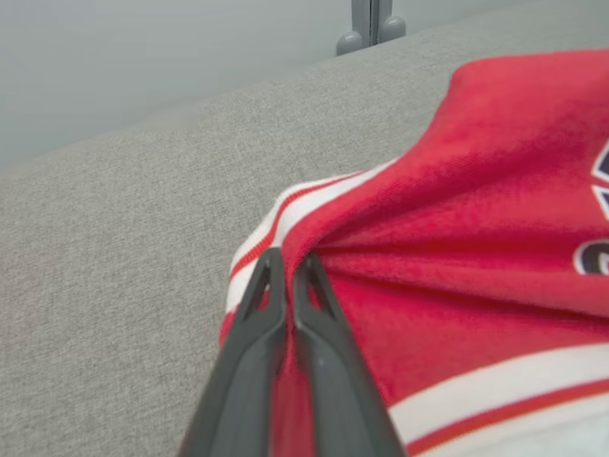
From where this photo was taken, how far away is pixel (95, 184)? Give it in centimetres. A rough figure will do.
Approx. 23 centimetres
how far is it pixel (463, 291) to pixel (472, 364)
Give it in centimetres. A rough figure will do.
Approx. 2 centimetres
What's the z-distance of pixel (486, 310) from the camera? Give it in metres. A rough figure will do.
Approx. 0.12 metres
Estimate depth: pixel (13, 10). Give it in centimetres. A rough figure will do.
Approx. 39 centimetres
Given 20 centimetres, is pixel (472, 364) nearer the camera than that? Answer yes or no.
Yes
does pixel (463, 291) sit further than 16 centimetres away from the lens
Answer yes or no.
No
